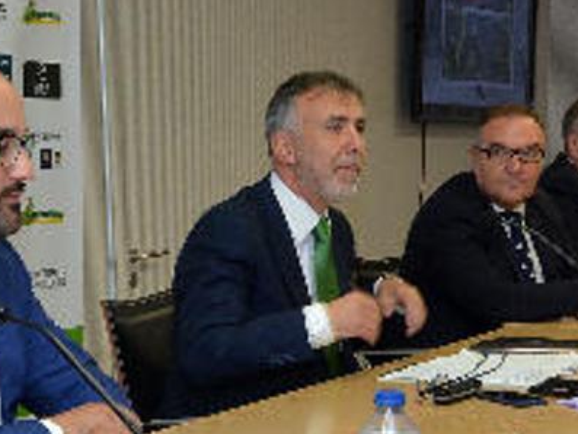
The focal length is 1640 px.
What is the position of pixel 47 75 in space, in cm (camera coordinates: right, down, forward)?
(-67, -40, 451)

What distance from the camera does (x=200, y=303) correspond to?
10.1 ft

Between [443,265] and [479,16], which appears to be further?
[479,16]

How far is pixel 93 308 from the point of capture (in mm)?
4947

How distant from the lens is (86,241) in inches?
192

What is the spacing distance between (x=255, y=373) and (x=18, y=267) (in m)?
0.75

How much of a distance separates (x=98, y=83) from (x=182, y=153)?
57 cm

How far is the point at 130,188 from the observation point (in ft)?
16.8

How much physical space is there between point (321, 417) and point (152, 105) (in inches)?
109

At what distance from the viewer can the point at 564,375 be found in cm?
305

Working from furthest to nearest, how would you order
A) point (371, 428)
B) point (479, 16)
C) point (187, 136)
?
point (479, 16) → point (187, 136) → point (371, 428)

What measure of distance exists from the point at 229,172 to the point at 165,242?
0.48m

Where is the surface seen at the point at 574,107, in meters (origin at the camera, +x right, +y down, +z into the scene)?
(0.86, -0.33, 5.08)

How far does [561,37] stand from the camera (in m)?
8.50

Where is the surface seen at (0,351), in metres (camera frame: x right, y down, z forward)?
(-0.40, 0.19, 2.26)

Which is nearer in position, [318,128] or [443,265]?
[318,128]

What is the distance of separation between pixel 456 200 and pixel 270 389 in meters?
1.11

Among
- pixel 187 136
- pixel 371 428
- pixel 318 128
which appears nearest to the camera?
pixel 371 428

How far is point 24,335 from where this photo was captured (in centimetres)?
240

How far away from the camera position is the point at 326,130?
334cm

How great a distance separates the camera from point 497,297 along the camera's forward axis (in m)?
3.95

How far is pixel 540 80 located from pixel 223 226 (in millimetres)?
5539

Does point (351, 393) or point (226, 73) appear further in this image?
point (226, 73)
